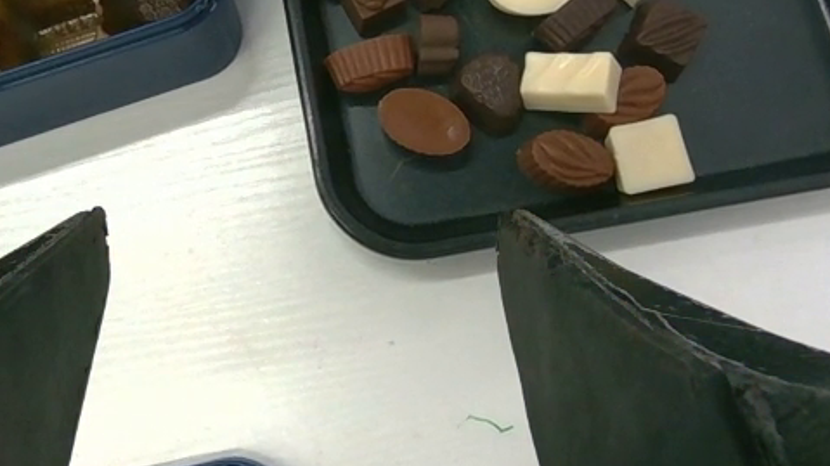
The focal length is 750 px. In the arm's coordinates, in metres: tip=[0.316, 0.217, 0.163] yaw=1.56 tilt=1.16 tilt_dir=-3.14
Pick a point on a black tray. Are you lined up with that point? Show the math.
Black tray: pixel (804, 99)
Where the gripper would land if lowered vertically: (316, 288)
Error right in the image: about 0.202 m
Error up in the image: about 0.076 m
Image right, in the arm's axes = (cos(yaw), sin(yaw)) = (cos(1.56), sin(1.56)) = (0.011, 1.000)
Image up, in the arm's axes = (-sin(yaw), cos(yaw)) = (-1.000, 0.011)
Move = error right * image right + error up * image up = 0.202 * (0.011, 1.000) + 0.076 * (-1.000, 0.011) = (-0.074, 0.203) m
New position = tip + move = (0.316, 0.217) + (-0.074, 0.203) = (0.242, 0.420) m
Distance to move = sqrt((-0.074)^2 + 0.203^2) = 0.216 m
Lined up (within 0.02 m)? 0.216 >= 0.02, so no
